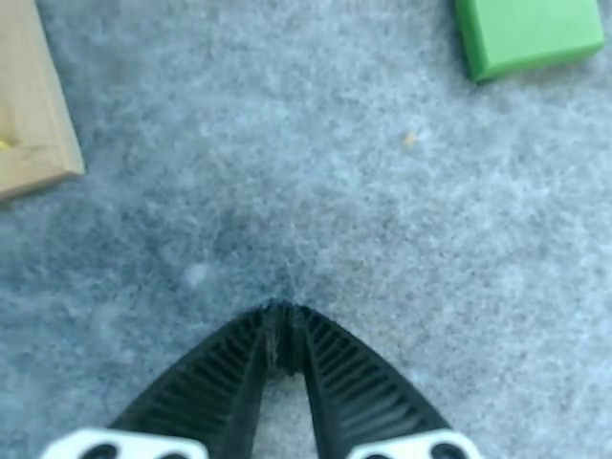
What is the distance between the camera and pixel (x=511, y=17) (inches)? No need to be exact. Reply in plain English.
From where the picture was taken, pixel (x=511, y=17) is about 5 in away.
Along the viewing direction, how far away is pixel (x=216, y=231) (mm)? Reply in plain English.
The camera is separated from pixel (x=216, y=231) by 123 mm.
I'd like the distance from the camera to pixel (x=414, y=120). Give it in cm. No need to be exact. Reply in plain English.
Pixel (x=414, y=120) sits 13 cm from the camera.
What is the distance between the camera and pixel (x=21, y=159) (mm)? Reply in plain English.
Seen from the camera, pixel (x=21, y=159) lies at a depth of 111 mm.
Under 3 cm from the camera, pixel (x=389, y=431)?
No.
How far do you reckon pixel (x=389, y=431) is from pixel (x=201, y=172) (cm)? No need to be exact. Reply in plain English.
Going straight from pixel (x=389, y=431) to pixel (x=201, y=172) covers 8 cm.
